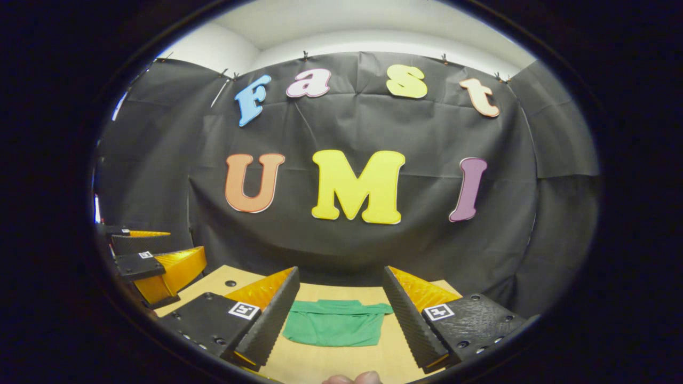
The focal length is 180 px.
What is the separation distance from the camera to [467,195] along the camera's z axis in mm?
577

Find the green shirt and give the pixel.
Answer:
[333,329]

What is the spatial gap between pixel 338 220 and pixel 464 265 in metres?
0.676

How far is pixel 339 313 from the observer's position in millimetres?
454

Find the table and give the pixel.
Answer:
(320,368)

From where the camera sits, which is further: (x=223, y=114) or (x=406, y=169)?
(x=223, y=114)

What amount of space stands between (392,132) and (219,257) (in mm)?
1135

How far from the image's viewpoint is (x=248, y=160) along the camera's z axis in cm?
68.8

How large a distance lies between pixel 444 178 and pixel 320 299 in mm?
724

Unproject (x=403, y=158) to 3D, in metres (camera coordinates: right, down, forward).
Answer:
(0.233, -0.166, 0.615)

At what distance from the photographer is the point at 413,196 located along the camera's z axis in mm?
617

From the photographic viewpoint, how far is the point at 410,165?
2.010 feet

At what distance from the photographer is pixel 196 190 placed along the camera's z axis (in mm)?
683

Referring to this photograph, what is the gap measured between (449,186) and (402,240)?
312 millimetres

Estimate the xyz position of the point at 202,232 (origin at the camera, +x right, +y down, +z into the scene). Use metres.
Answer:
(-0.774, 0.224, 0.679)

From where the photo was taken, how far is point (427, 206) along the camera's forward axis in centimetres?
60.5

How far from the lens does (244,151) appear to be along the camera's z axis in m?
0.708
